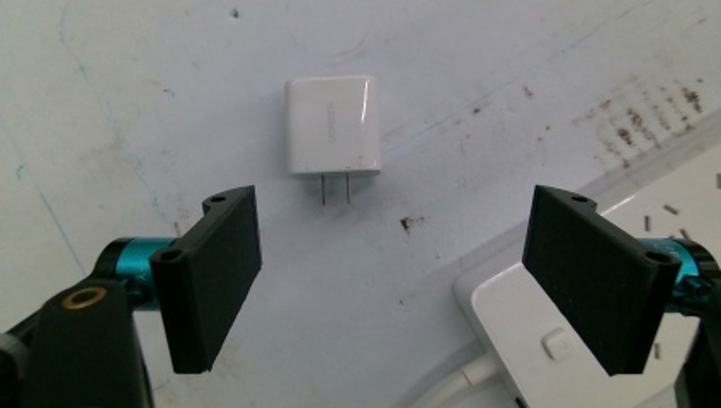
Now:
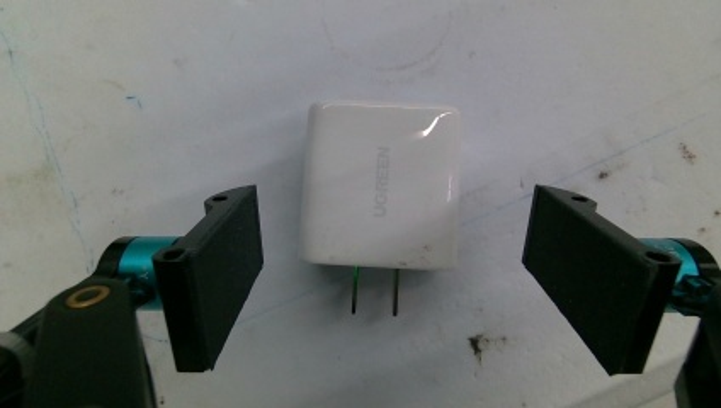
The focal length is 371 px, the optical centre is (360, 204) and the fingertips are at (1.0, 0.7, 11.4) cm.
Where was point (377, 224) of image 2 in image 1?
[330, 147]
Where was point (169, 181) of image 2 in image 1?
[200, 142]
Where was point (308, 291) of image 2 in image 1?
[296, 202]
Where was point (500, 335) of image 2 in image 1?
[420, 216]
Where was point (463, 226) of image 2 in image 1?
[390, 151]
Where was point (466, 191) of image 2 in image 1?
[390, 129]
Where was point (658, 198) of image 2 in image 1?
[512, 121]
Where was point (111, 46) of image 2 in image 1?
[148, 57]
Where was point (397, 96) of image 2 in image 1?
[342, 73]
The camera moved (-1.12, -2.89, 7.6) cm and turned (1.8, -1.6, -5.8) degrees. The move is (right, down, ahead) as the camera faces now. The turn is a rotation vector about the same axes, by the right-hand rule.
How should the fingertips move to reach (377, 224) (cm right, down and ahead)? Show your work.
In image 1: (330, 147)
Lens distortion: small
With the camera's turn undone = (330, 147) rotated by (-1.8, 1.6, 5.8) degrees = (346, 157)
Parallax in y = 157 − 224 = -67 px
Pixels from centre = 157 − 204 = -47 px
Depth = (focal length × move down − pixels from centre × move ahead) ÷ parallax = (371 × (-2.89) − (-47) × 7.6) ÷ (-67) = (-1072.19 − (-357.2)) ÷ (-67) = -714.99 ÷ (-67) = 10.7 cm
Right of the camera = (x − centre x) × depth ÷ focal length = (377 − 360) × 10.7 ÷ 371 = 0.5 cm
Down from the camera = (y − centre y) × depth ÷ focal length = (224 − 204) × 10.7 ÷ 371 = 0.6 cm
Offset = (right, down, depth) − fingertips = (0.5, 0.6, 10.7) − (1.0, 0.7, 11.4) = (-0.5, -0.1, -0.7) cm
Would the fingertips close on that exact spot? yes
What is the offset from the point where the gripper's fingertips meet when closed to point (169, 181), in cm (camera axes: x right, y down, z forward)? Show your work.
In image 1: (200, 142)
Lens distortion: small
With the camera's turn undone = (200, 142) rotated by (-1.8, 1.6, 5.8) degrees = (219, 139)
Parallax in x = 219 − 169 = 50 px
Pixels from centre = 219 − 360 = -141 px
Depth = (focal length × move right − pixels from centre × move ahead) ÷ parallax = (371 × (-1.12) − (-141) × 7.6) ÷ 50 = (-415.52 − (-1071.6)) ÷ 50 = 656.08 ÷ 50 = 13.1 cm
Right of the camera = (x − centre x) × depth ÷ focal length = (169 − 360) × 13.1 ÷ 371 = -6.7 cm
Down from the camera = (y − centre y) × depth ÷ focal length = (181 − 204) × 13.1 ÷ 371 = -0.8 cm
Offset = (right, down, depth) − fingertips = (-6.7, -0.8, 13.1) − (1.0, 0.7, 11.4) = (-7.7, -1.5, 1.7) cm
Would the fingertips close on that exact spot? no
